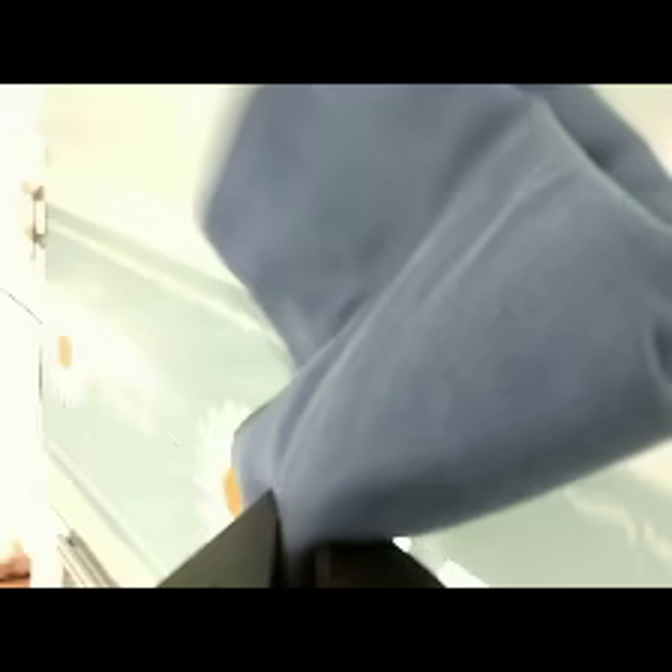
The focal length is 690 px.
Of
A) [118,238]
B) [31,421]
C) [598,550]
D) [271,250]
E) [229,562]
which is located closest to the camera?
[229,562]

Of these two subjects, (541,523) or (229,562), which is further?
(541,523)

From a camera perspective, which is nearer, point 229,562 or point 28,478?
point 229,562

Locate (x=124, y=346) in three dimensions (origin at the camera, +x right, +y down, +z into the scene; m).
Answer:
(-0.142, -0.023, 0.583)

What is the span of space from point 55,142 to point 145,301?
0.22 m

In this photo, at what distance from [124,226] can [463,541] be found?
374mm

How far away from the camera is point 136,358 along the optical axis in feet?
1.86

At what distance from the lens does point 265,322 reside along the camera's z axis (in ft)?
1.38

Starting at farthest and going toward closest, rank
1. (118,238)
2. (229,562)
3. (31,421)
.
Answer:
(31,421)
(118,238)
(229,562)

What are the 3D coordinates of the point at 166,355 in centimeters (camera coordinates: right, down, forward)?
(-9.6, -1.4, 52.5)

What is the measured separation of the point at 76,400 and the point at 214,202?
1.056ft

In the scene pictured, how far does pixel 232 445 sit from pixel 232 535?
308mm

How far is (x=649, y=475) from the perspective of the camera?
247 millimetres

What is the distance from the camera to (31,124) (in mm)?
693

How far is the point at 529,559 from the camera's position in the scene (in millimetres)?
287

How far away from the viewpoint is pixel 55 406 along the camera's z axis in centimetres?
73.6

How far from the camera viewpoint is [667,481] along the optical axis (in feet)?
0.80

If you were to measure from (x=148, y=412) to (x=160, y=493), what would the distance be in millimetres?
67

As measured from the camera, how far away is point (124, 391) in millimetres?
594

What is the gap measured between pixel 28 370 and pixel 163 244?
0.37 m

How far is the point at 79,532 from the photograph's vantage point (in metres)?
0.71

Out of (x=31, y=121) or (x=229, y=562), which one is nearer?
(x=229, y=562)

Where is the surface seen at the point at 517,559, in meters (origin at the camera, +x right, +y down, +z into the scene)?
(0.096, 0.079, 0.292)
